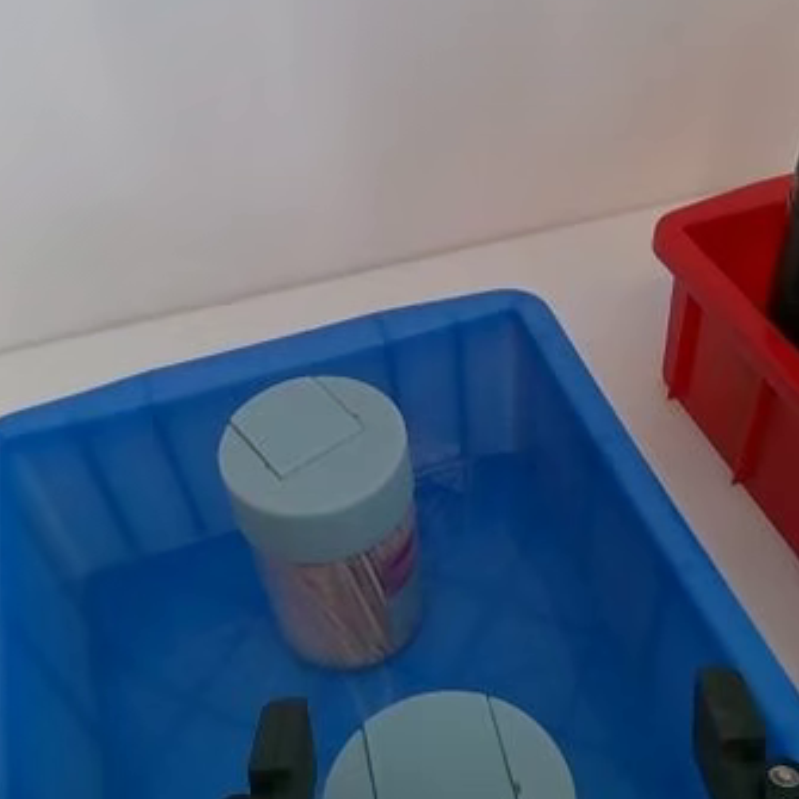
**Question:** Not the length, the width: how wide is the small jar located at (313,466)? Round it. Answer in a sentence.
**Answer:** The breadth of the small jar located at (313,466) is about 0.04 m.

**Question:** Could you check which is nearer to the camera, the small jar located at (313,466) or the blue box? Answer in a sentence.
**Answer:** Between the small jar located at (313,466) and the blue box, the one more in the foreground is the small jar.

